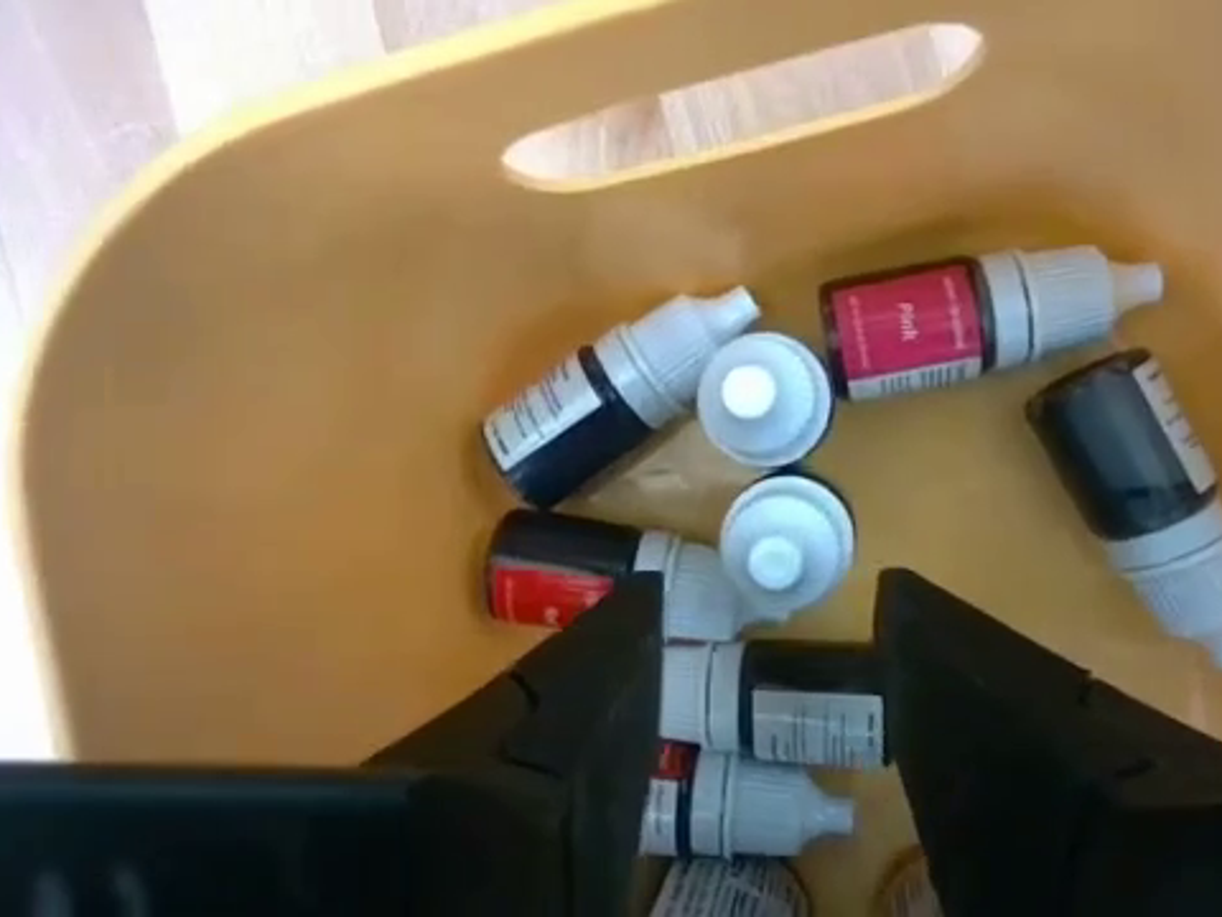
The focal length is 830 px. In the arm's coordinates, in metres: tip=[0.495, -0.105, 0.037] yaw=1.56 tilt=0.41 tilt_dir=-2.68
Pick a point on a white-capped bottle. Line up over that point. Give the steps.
White-capped bottle: at (762, 706)
Going straight down, the gripper lands at: (768, 610)
Offset right in the image ≈ -0.003 m
Offset up in the image ≈ -0.016 m
Image right, in the arm's axes = (cos(yaw), sin(yaw)) = (cos(1.56), sin(1.56)) = (0.011, 1.000)
Image up, in the arm's axes = (-sin(yaw), cos(yaw)) = (-1.000, 0.011)
Move = offset right × image right + offset up × image up = -0.003 × (0.011, 1.000) + (-0.016) × (-1.000, 0.011) = (0.016, -0.003) m
Goal = tip + move = (0.495, -0.105) + (0.016, -0.003) = (0.511, -0.108) m
Distance to move = √(0.016² + (-0.003)²) = 0.016 m
Lined up already (within 0.02 m)? 0.016 < 0.02, so yes
